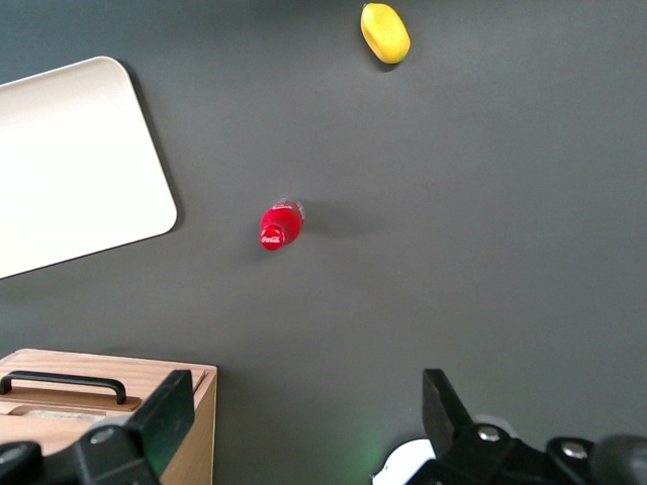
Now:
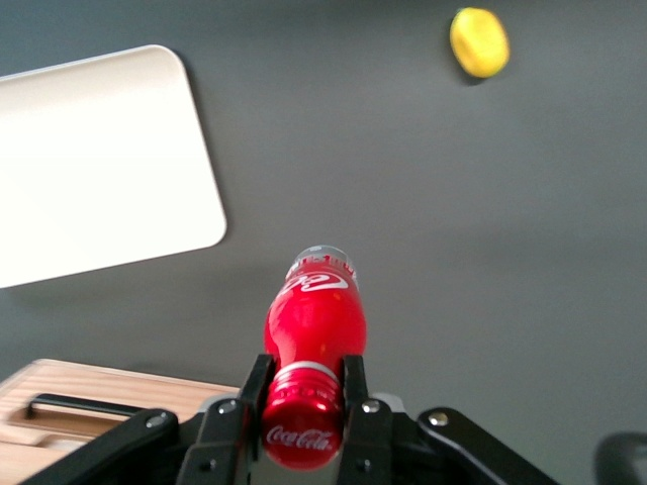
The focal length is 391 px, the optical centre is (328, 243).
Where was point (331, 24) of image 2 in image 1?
[254, 27]
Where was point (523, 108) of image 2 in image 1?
[434, 89]
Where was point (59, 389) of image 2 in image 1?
[34, 369]
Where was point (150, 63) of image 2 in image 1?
[99, 72]
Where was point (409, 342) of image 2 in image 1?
[356, 311]
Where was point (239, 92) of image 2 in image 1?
[179, 93]
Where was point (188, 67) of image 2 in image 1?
[133, 74]
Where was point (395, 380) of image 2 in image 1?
[347, 348]
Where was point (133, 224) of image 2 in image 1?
[96, 218]
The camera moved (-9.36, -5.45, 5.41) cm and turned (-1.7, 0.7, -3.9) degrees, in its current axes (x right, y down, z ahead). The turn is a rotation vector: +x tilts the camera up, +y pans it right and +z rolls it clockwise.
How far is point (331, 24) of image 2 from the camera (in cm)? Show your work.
Same point in image 1: (254, 27)
Lens distortion: small
With the camera's turn undone = (254, 27) rotated by (1.7, -0.7, 3.9) degrees = (263, 6)
Parallax in x = 263 - 331 = -68 px
Pixels from centre = 263 - 328 = -65 px
Depth = (focal length * move right - pixels from centre * move ahead) / parallax = (391 * (-9.36) - (-65) * 5.41) / (-68) = (-3659.76 - (-351.65)) / (-68) = -3308.11 / (-68) = 48.6 cm
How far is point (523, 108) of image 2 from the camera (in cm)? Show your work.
Same point in image 1: (434, 89)
Lens distortion: small
With the camera's turn undone = (434, 89) rotated by (1.7, -0.7, 3.9) degrees = (441, 84)
Parallax in x = 441 - 523 = -82 px
Pixels from centre = 441 - 328 = 113 px
Depth = (focal length * move right - pixels from centre * move ahead) / parallax = (391 * (-9.36) - 113 * 5.41) / (-82) = (-3659.76 - 611.33) / (-82) = -4271.09 / (-82) = 52.1 cm
